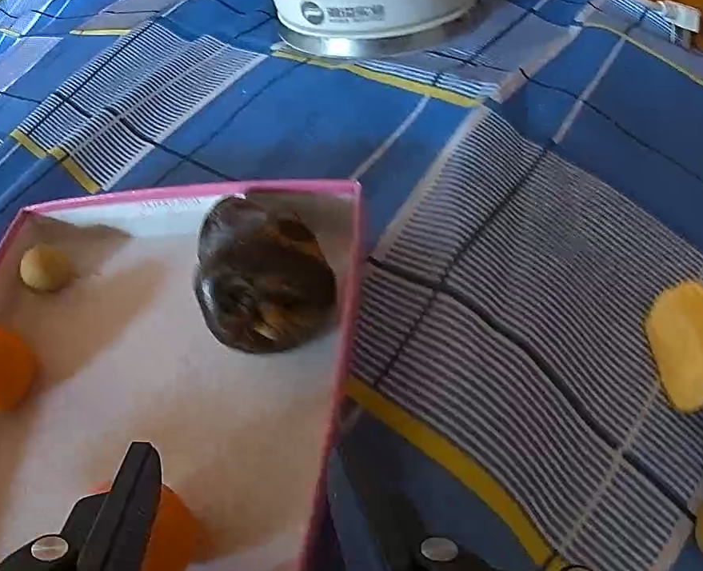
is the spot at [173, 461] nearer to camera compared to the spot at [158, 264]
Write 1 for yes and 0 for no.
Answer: 1
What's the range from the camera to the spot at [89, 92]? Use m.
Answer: About 0.328 m.
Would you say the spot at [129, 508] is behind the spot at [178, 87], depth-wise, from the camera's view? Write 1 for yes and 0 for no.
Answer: 0
